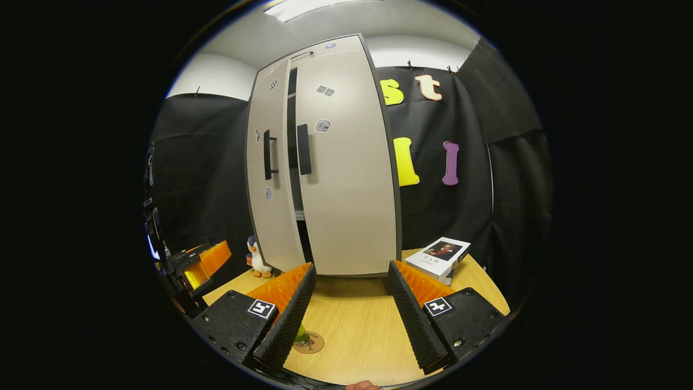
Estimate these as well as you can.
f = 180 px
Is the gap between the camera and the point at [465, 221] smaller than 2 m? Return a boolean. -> true
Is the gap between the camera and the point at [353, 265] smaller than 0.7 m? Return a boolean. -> true
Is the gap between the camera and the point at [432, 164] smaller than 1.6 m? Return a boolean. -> true
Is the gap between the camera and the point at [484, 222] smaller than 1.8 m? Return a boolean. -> true
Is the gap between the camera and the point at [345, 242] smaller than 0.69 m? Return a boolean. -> true
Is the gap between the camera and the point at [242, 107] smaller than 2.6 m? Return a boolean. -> true
